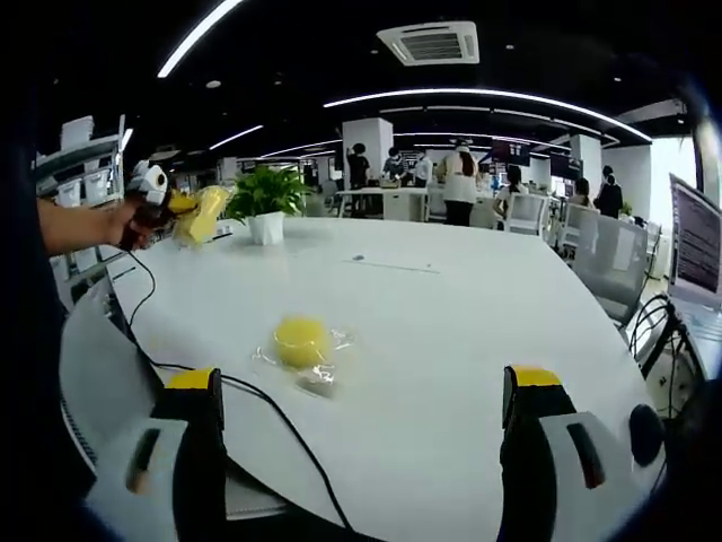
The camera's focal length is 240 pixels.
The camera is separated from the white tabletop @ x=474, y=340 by 35 centimeters.
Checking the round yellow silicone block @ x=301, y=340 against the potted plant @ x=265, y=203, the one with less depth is the round yellow silicone block.
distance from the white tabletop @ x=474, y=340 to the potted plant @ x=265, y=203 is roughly 84 centimeters
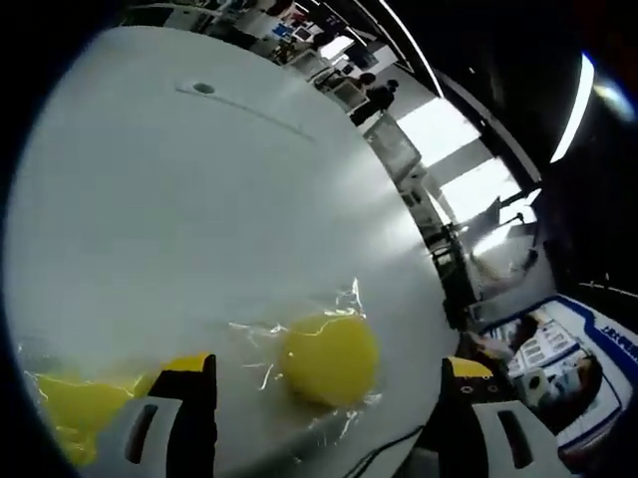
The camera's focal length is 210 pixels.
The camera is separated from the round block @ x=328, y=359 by 13 centimeters.
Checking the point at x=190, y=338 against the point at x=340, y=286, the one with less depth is the point at x=190, y=338.
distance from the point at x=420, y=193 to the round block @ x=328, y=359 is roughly 207 centimeters
